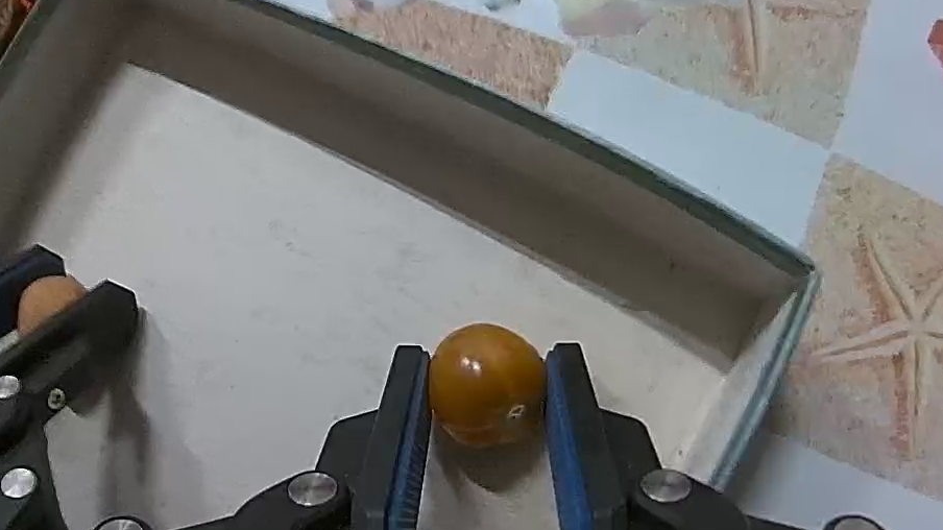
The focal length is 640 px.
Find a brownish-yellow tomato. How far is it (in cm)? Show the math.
Location: (487, 381)
Edges: (487, 323), (487, 448)
Apparent size = 448 - 323 = 125 px
True size ≈ 2.4 cm
Depth = focal length × true size / apparent size = 640 × 2.4 / 125 = 12.3 cm
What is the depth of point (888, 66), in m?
0.133
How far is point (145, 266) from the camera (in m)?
0.157
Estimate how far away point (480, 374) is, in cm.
11.2
